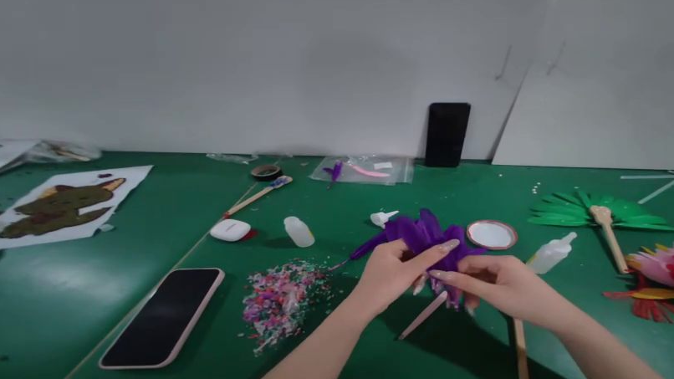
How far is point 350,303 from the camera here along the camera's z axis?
226 mm

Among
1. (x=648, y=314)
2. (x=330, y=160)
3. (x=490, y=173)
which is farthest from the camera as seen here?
(x=330, y=160)

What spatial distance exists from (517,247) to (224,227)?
18.04 inches

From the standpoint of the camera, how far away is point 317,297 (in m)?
0.328

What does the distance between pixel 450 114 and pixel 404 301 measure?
447mm

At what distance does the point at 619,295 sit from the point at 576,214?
18.5 centimetres

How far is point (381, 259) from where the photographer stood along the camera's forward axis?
24.0 cm

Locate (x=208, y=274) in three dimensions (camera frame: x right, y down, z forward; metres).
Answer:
(-0.175, 0.159, 0.394)

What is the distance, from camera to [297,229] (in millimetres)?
397

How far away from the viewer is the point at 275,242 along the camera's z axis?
0.439m

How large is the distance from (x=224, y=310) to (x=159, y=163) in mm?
560

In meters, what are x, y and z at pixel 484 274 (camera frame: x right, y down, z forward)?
(0.139, 0.107, 0.217)

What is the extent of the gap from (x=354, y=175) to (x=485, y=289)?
422mm

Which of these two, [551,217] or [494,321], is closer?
[494,321]

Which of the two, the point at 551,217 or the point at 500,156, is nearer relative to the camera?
the point at 551,217

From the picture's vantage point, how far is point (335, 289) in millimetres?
336

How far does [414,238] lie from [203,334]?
294 mm

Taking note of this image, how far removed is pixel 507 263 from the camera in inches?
7.73

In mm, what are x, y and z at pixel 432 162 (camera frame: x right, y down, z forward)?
(209, -81, 569)

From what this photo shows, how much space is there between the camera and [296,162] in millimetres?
687

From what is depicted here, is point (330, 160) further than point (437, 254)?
Yes

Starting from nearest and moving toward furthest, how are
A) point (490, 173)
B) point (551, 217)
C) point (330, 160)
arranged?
point (551, 217) < point (490, 173) < point (330, 160)

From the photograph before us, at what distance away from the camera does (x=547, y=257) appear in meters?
0.259
